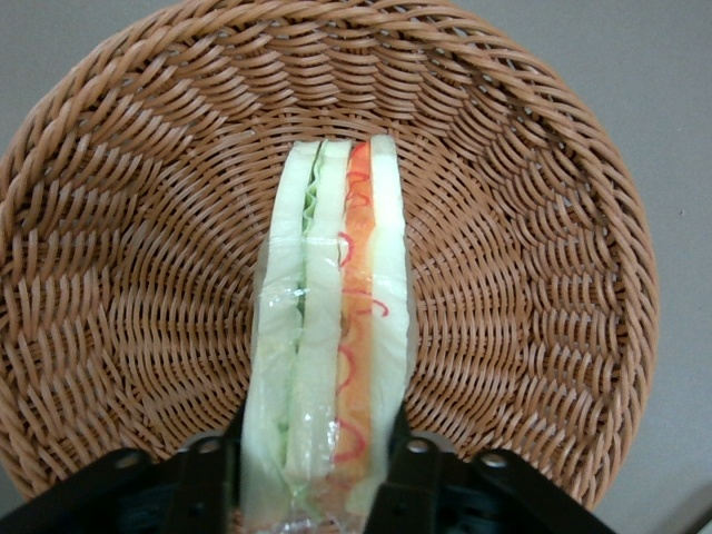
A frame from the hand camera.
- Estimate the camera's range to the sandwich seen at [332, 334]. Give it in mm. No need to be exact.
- Around 131 mm.
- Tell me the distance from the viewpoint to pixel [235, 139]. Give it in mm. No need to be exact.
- It's about 207 mm away.
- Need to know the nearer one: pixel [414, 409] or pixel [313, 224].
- Going with pixel [313, 224].
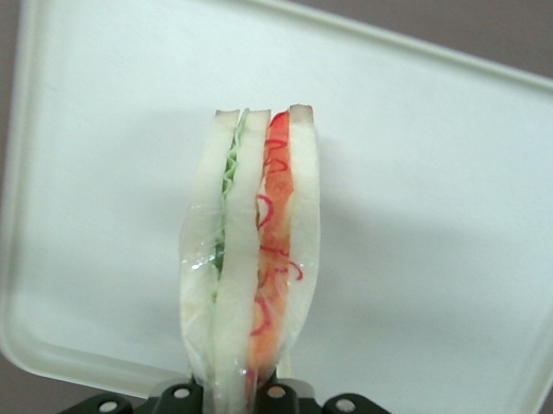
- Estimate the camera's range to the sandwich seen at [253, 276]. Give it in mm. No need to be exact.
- Around 129 mm.
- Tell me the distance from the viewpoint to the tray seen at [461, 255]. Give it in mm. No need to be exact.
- It's about 273 mm away.
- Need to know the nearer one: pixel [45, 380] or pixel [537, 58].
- Going with pixel [537, 58].
